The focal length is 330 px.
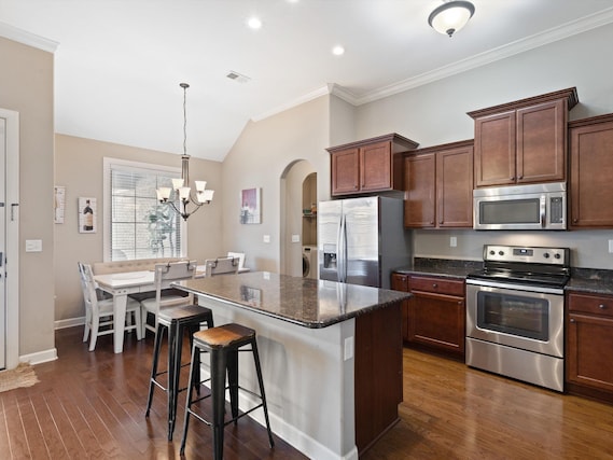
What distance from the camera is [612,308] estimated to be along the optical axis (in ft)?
7.95

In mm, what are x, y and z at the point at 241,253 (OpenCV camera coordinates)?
(-1173, 433, 6009)

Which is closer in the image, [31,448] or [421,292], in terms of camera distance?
[31,448]

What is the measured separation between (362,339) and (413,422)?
897mm

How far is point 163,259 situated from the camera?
571 centimetres

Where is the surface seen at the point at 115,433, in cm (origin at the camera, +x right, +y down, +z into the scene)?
(-130, 139, 228)

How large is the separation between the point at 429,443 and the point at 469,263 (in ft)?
7.33

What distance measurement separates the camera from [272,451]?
2.05 meters

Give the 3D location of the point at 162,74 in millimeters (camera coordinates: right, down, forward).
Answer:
(-1879, -2029, 4328)

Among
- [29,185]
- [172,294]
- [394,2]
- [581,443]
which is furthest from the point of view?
[172,294]

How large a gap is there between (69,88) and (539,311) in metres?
6.00

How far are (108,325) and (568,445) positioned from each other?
521 centimetres

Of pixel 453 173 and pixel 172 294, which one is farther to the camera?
pixel 172 294

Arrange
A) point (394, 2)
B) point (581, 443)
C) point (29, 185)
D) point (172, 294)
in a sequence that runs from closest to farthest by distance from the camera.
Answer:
point (581, 443), point (394, 2), point (29, 185), point (172, 294)

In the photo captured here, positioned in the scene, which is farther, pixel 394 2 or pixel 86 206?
pixel 86 206

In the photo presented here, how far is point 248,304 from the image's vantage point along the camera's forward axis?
6.47ft

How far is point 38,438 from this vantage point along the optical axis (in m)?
2.24

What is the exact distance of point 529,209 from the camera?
3.02m

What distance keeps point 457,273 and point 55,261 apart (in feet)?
17.6

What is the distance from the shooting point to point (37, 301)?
3.52m

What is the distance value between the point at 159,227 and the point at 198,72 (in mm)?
2811

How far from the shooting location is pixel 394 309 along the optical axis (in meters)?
2.28

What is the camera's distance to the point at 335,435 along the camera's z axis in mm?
1854
